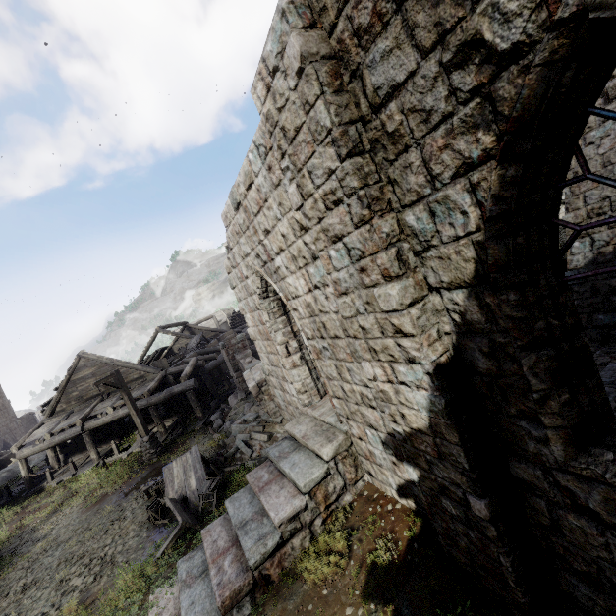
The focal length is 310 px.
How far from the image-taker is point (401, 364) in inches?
149

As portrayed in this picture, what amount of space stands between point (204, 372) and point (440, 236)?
19.3 meters

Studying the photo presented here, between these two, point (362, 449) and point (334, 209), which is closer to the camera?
point (334, 209)

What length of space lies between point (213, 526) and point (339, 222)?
799 centimetres

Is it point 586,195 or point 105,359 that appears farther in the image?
point 105,359

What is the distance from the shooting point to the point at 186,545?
834 cm

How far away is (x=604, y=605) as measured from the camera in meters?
3.14

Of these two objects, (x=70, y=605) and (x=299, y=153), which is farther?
(x=70, y=605)

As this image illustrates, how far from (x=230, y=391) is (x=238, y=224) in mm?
15452

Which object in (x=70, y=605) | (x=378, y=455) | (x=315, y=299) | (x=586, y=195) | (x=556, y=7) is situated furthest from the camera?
(x=70, y=605)

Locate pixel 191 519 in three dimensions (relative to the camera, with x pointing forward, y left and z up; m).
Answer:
(8.98, 3.34, -6.04)

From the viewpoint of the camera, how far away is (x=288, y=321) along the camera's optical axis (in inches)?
349

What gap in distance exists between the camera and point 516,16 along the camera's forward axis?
1.94 meters

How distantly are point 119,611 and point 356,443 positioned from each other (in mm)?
6493

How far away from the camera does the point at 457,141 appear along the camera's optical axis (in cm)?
255

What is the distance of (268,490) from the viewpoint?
7.24 m

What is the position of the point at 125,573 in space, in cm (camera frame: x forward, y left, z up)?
(775, 451, -655)

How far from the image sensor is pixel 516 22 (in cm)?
195

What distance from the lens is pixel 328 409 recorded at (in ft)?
27.0

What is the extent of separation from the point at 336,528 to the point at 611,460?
5416mm

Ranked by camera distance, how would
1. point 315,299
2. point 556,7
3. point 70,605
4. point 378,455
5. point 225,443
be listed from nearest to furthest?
point 556,7
point 315,299
point 378,455
point 70,605
point 225,443

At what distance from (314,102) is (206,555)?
342 inches

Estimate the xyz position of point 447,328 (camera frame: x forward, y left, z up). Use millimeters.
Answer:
(3433, -1524, -227)
